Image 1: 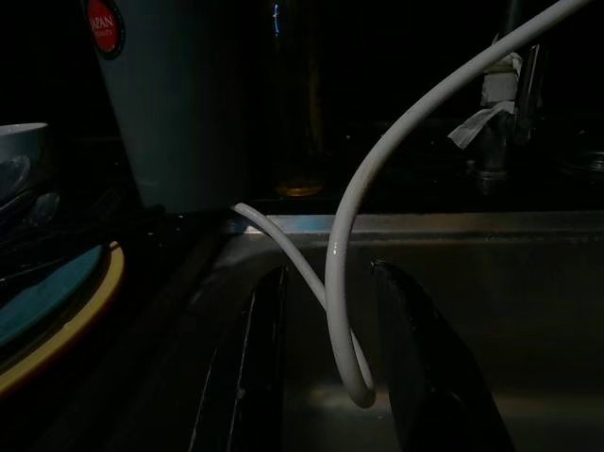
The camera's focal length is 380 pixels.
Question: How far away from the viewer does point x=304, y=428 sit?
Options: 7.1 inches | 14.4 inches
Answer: 14.4 inches

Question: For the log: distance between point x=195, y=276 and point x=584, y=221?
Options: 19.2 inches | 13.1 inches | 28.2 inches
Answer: 13.1 inches

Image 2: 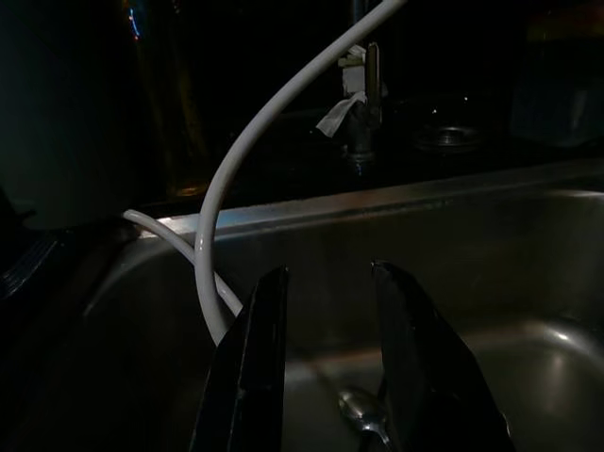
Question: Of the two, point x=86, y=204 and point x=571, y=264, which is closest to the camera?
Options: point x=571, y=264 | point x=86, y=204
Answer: point x=86, y=204

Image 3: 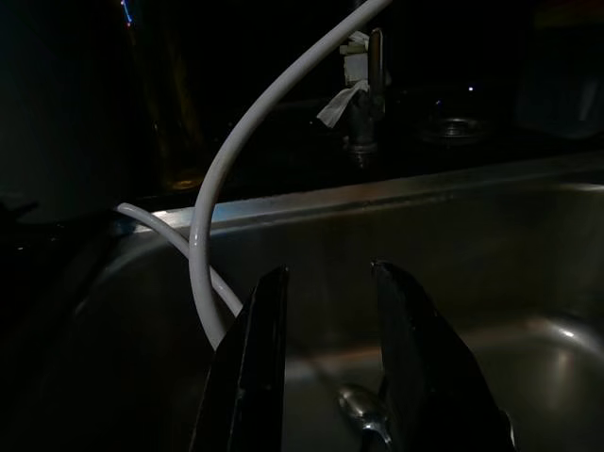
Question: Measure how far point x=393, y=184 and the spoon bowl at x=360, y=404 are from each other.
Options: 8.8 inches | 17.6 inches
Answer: 8.8 inches

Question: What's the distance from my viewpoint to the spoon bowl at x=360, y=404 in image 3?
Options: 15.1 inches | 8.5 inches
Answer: 15.1 inches

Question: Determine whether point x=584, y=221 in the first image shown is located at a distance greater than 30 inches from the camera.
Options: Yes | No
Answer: No

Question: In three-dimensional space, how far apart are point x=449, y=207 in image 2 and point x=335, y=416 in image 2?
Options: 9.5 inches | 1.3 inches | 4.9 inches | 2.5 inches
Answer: 9.5 inches

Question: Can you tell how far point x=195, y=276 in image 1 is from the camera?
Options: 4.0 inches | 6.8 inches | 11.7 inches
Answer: 11.7 inches

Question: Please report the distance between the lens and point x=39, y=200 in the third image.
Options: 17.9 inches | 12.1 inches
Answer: 12.1 inches

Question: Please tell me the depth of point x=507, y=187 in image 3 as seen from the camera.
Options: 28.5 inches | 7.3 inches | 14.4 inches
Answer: 14.4 inches

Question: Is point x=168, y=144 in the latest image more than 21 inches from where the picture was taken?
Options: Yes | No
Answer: No

